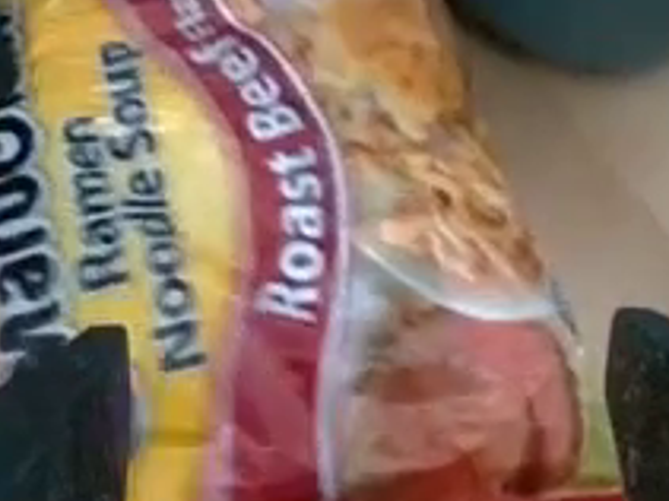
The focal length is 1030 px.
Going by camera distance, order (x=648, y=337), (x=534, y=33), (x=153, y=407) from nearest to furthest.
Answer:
(x=648, y=337) → (x=153, y=407) → (x=534, y=33)

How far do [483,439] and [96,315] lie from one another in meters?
0.07

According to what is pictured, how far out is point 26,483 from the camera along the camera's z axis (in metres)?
0.07

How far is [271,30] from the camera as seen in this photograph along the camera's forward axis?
0.19 meters

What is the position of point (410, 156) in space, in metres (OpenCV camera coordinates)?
(0.013, -0.017, 0.182)

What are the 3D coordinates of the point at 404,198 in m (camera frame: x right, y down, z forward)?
(0.012, -0.009, 0.178)

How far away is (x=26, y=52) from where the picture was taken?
0.19 metres

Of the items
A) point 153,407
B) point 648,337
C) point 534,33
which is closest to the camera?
point 648,337

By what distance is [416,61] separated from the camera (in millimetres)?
195

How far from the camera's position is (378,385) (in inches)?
6.54

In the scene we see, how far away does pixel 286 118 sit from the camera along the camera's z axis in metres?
0.18

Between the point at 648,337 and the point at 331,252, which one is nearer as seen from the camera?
the point at 648,337

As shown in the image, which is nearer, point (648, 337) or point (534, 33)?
point (648, 337)

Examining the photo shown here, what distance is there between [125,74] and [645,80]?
133mm

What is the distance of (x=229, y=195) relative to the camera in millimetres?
172

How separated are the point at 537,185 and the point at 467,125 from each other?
0.151ft

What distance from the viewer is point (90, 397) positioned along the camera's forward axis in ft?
0.29

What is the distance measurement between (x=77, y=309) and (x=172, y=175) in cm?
2.8

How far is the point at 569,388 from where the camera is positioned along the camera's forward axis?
0.17 metres

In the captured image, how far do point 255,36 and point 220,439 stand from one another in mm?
75

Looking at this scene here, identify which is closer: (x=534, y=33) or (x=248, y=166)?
(x=248, y=166)

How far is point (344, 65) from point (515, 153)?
6.2 centimetres

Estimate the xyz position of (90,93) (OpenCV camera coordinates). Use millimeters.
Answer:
(-44, -28, 181)
